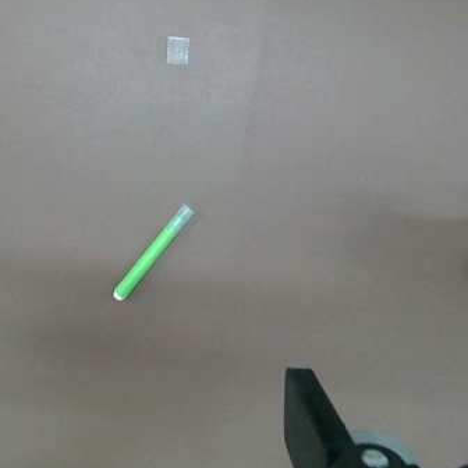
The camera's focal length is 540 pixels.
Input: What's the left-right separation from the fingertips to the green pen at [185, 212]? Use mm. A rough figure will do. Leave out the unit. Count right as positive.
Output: +38
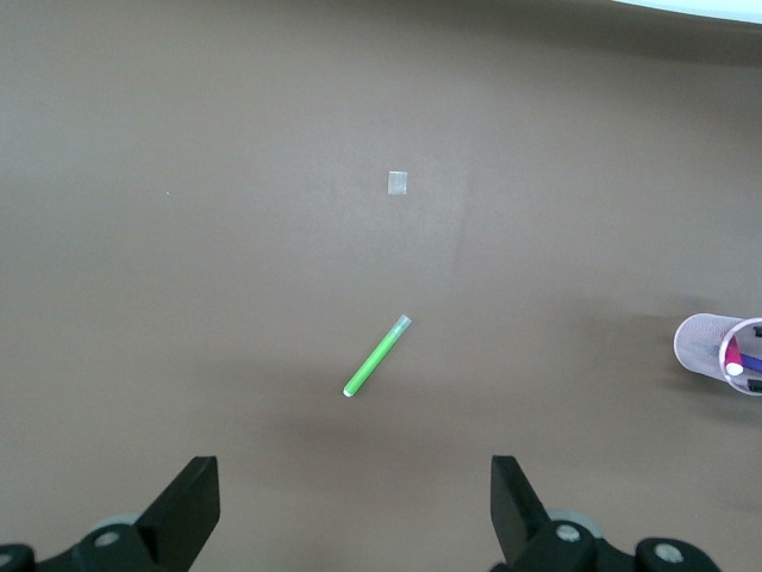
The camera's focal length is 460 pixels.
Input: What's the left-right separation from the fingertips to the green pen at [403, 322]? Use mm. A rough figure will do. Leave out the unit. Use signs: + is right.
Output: +34
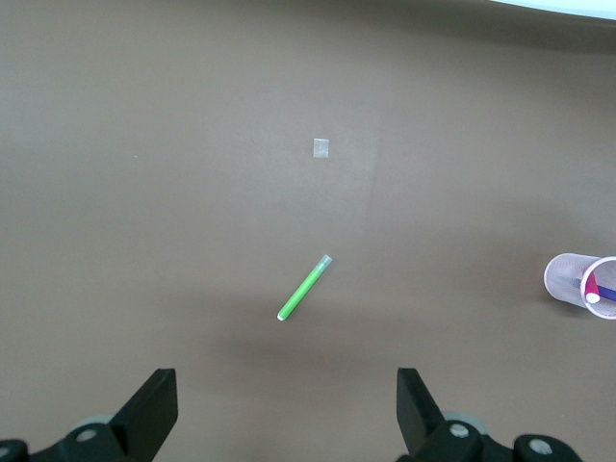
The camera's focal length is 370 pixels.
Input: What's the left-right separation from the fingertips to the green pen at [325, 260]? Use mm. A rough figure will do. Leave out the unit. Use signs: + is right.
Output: +34
